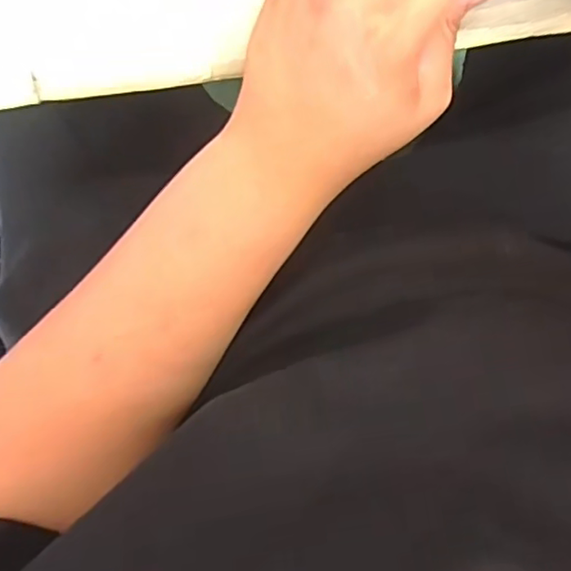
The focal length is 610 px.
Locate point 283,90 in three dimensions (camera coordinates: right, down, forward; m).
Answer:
(-0.001, -0.086, 0.260)

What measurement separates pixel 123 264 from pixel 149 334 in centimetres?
3.7

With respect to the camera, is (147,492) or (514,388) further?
(514,388)

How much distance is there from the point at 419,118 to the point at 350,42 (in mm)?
55

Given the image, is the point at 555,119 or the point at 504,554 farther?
the point at 555,119

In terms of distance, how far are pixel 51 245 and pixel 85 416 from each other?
0.694 ft

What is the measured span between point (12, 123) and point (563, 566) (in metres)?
0.43

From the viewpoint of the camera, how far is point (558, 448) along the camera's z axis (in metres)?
0.24

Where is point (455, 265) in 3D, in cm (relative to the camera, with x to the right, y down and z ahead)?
(9.4, -1.1, 33.1)

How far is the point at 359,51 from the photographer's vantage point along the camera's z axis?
0.23 meters

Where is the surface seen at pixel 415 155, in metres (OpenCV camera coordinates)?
(0.100, -0.099, 0.452)

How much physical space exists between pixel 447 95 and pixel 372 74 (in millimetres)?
62

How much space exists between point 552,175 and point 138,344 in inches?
13.42

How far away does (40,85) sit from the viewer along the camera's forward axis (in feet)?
0.97

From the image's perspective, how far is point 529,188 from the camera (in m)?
0.46

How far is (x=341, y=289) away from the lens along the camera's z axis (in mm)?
324

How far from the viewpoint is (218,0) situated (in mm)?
297

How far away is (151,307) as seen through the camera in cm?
28.8

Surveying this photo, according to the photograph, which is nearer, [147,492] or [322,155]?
[147,492]

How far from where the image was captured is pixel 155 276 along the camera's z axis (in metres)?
0.29

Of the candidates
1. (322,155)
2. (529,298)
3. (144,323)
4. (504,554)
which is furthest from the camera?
(529,298)

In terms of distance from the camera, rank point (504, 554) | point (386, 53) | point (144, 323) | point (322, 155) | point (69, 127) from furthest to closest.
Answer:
point (69, 127) → point (144, 323) → point (322, 155) → point (386, 53) → point (504, 554)

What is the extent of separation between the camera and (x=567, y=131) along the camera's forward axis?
0.45 metres
